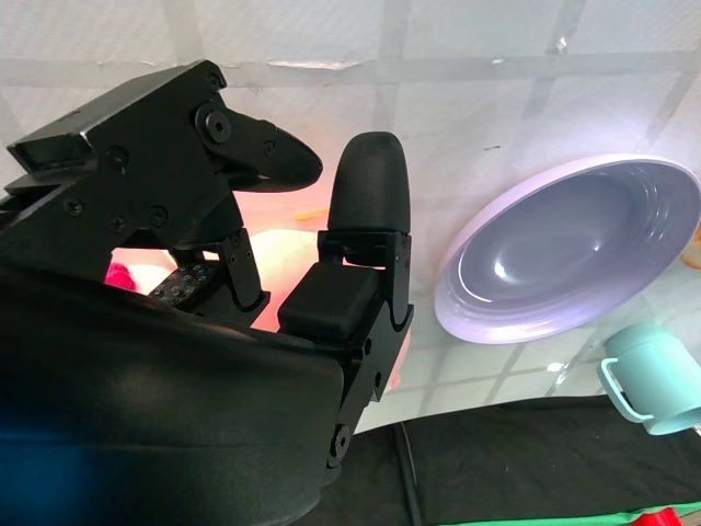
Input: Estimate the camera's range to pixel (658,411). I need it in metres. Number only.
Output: 0.409
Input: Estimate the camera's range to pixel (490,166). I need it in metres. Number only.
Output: 0.275
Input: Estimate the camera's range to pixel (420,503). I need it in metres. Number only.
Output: 0.820
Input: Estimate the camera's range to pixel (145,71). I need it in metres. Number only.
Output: 0.189
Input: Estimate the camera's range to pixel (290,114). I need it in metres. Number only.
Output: 0.221
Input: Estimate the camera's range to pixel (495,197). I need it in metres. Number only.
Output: 0.297
